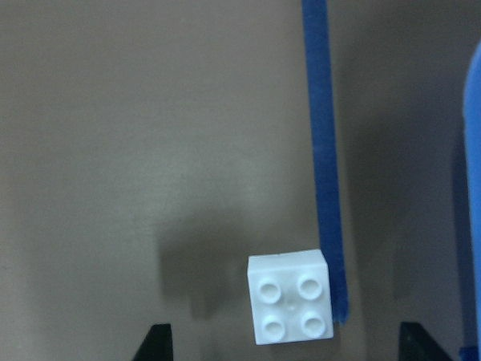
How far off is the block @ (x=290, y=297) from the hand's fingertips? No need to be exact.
The fingertips are 2 centimeters from the block @ (x=290, y=297).
